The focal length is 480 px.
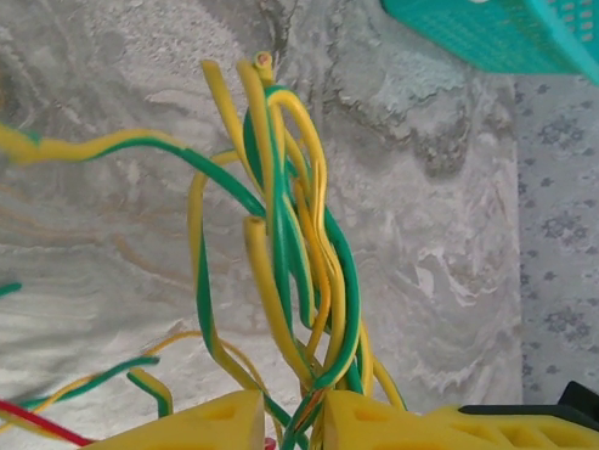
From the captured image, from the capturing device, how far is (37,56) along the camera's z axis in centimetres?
16.9

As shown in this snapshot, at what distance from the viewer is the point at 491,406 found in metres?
0.131

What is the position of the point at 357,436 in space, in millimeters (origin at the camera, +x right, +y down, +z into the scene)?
(9, 31, 70)

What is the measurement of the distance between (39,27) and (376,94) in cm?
22.1

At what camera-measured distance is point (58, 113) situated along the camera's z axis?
0.174 m

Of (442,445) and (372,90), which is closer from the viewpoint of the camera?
(442,445)

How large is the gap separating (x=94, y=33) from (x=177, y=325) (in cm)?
12.4

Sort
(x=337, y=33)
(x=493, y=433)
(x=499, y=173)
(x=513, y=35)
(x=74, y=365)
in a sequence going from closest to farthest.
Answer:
(x=493, y=433)
(x=74, y=365)
(x=337, y=33)
(x=513, y=35)
(x=499, y=173)

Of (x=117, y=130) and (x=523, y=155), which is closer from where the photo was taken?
(x=117, y=130)

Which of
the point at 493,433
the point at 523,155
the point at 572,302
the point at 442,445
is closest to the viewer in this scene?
the point at 442,445

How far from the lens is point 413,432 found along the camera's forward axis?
7.2cm

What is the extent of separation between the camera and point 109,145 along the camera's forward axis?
0.608 ft

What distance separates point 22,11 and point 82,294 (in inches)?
4.07

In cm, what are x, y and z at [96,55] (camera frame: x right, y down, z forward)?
(-8.0, -6.6, 18.5)

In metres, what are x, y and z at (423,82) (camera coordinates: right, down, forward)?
(0.099, -0.115, 0.388)

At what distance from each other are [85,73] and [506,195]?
457 mm

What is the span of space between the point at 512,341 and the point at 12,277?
0.505m

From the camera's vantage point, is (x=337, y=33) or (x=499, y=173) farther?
(x=499, y=173)

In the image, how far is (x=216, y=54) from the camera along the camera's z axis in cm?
23.0

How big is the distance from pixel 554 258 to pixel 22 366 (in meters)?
0.593

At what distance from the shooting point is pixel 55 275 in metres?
0.170

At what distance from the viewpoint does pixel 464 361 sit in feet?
1.410

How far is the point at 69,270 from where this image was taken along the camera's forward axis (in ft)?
0.572
